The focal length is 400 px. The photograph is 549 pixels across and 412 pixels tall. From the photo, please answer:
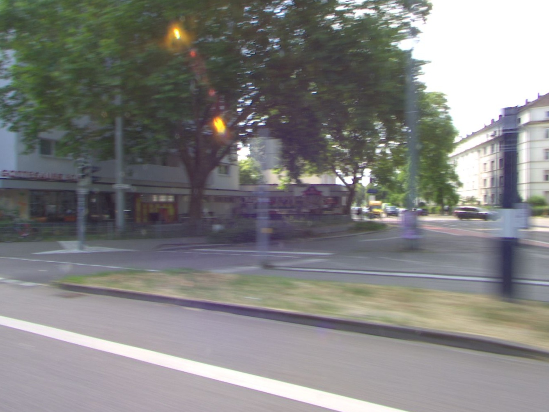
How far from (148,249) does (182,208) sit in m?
24.2

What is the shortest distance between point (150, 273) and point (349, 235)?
1776cm

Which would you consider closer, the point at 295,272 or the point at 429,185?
the point at 295,272

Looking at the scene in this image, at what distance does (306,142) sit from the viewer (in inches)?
925

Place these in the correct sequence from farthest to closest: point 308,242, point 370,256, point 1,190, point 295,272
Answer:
point 1,190, point 308,242, point 370,256, point 295,272

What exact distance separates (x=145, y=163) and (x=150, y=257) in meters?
26.1

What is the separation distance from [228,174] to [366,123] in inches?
1281

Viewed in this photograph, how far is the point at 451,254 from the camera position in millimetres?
11898

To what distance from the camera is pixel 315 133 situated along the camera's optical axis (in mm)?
23383

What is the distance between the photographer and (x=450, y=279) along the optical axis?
8.21 meters

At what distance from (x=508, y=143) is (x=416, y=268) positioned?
4.32 m

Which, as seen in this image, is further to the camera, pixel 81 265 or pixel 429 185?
pixel 429 185

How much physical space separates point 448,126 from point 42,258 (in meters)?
34.8

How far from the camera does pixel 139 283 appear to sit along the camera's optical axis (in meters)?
7.81

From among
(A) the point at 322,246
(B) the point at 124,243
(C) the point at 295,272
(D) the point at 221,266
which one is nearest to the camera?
(C) the point at 295,272

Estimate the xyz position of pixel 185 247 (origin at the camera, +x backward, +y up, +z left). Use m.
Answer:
(-17.08, -1.67, 3.80)

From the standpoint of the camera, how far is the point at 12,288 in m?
8.08

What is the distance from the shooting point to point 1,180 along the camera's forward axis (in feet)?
78.8

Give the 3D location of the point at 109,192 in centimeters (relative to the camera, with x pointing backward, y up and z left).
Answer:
(-3250, 106, 1347)

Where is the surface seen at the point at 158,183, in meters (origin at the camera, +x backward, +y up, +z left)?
(-37.54, 1.98, 10.87)

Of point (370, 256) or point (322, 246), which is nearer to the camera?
point (370, 256)

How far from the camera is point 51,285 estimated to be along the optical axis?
8.29 metres

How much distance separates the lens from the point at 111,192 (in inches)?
1279
